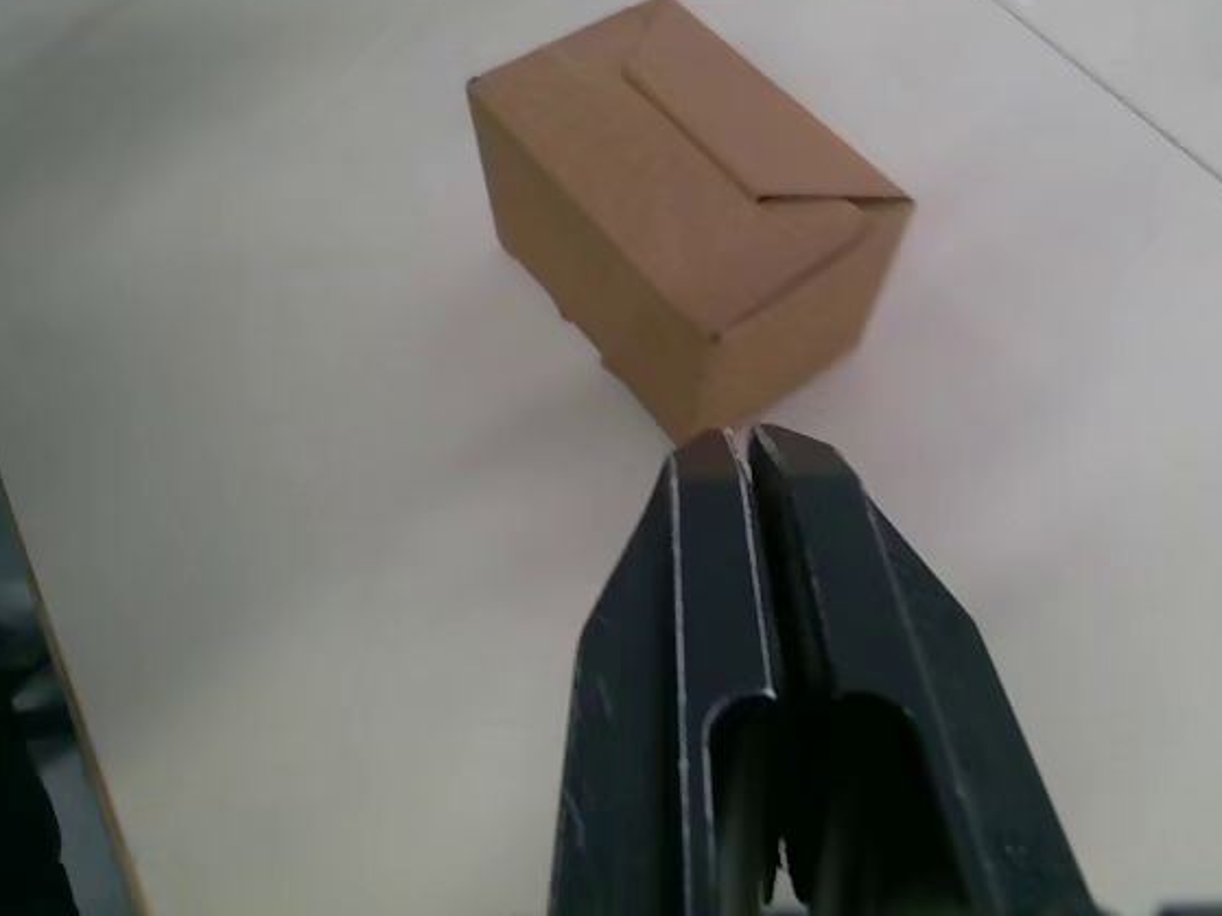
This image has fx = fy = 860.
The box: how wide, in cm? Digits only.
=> 10.9
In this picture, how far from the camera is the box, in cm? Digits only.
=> 19.3
